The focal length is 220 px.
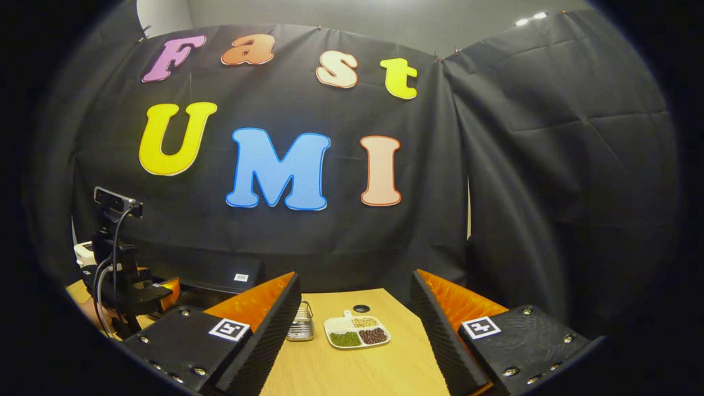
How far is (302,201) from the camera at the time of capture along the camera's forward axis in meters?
0.695

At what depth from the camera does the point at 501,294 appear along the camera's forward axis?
630mm

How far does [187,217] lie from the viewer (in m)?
0.574

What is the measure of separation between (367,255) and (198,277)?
558 mm

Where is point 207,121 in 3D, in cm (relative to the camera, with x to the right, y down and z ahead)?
(-51.4, -29.7, 60.3)

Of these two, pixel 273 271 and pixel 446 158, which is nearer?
pixel 273 271

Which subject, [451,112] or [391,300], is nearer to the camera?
[391,300]

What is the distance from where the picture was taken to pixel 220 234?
0.609m

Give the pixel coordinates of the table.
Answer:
[359,383]

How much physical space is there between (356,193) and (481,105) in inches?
28.49

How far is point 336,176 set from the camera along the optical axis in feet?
2.417

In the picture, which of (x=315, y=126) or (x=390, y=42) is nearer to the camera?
(x=315, y=126)

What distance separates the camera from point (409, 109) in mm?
857

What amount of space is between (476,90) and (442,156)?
0.430 meters

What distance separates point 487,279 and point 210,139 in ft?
3.951

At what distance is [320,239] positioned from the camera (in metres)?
0.708

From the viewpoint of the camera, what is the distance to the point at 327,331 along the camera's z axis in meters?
0.438

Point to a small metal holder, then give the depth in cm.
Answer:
(302,322), 41.0 cm

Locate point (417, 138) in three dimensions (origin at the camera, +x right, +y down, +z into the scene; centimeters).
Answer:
(27.0, -27.6, 83.8)
